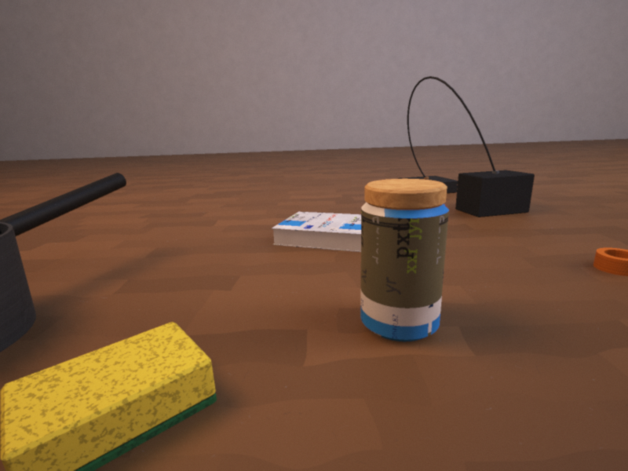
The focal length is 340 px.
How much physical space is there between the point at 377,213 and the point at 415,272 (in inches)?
2.14

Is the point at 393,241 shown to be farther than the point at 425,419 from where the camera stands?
Yes

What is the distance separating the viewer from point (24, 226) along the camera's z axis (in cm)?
37.5

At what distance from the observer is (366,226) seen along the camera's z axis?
27.9 centimetres

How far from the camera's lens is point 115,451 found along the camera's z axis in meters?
0.194

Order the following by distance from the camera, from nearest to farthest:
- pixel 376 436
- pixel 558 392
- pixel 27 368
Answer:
pixel 376 436
pixel 558 392
pixel 27 368

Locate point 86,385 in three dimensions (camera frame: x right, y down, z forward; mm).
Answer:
(-135, 89, 204)

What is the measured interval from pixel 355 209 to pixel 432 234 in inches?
20.56

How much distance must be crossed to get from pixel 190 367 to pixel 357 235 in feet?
1.085

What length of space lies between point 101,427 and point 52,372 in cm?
6.2

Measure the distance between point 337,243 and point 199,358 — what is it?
0.320 meters

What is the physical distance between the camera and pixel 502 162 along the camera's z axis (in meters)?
1.618

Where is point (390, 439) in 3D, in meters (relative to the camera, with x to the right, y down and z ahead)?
(0.045, 0.120, 0.201)

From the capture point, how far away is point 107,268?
47.8 cm

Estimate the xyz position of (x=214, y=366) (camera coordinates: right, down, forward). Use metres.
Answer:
(-0.078, 0.103, 0.270)

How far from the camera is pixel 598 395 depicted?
22.8 centimetres

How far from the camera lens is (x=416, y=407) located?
22.4 cm

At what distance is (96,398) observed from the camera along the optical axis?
194 millimetres

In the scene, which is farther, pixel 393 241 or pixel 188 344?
pixel 393 241

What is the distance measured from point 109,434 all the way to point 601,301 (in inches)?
17.07

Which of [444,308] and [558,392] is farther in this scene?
[444,308]

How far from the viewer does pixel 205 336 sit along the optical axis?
0.310 meters

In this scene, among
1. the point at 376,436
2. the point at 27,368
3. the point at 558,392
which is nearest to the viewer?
the point at 376,436
